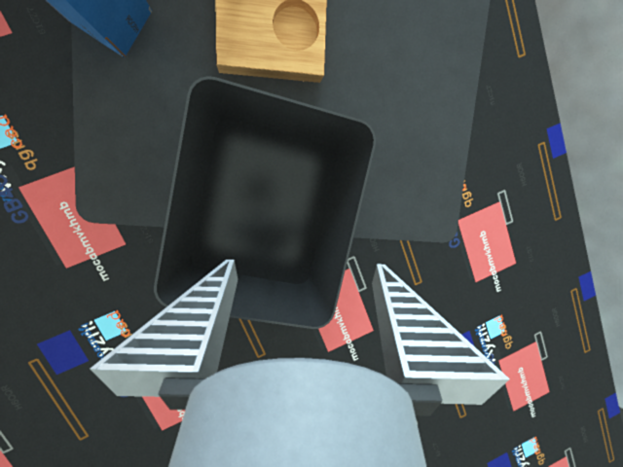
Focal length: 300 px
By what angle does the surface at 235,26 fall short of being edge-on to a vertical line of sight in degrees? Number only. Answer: 90
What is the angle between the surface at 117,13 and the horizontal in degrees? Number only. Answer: 90
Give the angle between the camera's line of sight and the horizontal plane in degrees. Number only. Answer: 77
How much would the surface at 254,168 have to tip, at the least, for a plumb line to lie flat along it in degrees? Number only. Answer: 90
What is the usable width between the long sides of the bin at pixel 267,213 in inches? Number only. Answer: 5
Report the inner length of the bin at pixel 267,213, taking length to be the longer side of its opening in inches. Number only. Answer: 6
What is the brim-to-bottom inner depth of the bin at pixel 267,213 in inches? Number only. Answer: 4
